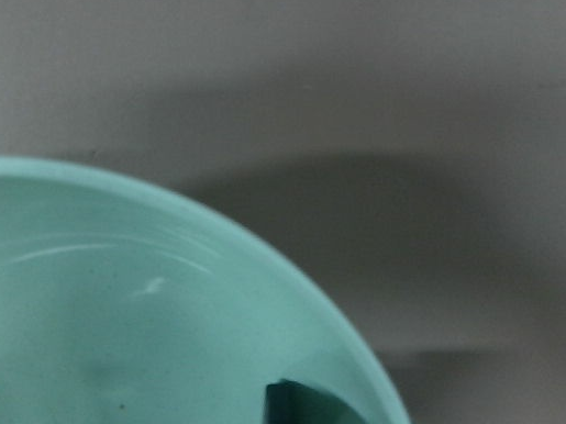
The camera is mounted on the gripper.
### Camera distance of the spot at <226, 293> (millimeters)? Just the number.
147

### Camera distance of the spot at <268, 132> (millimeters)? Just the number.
151

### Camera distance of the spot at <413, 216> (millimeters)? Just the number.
154

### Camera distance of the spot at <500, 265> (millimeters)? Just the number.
156

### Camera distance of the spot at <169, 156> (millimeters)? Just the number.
152

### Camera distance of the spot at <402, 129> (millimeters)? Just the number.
150

